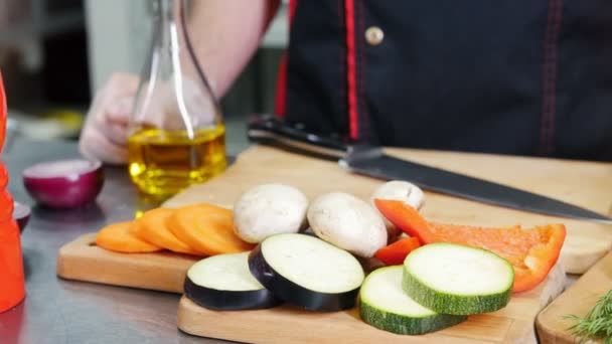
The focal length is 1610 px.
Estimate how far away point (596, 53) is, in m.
1.369
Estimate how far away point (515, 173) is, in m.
1.322
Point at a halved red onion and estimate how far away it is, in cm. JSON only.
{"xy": [63, 182], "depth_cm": 126.3}
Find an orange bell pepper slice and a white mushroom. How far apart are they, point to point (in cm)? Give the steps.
Orange bell pepper slice: at (499, 241), depth ≈ 107.8 cm
White mushroom: at (269, 211), depth ≈ 105.7 cm
Offset across the image ≈ 15.5 cm
Depth offset = 107.8 − 105.7 = 2.1 cm
Straight-line distance = √(offset across the image² + depth offset²) = √(15.5² + 2.1²) = 15.6 cm
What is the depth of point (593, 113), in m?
1.382
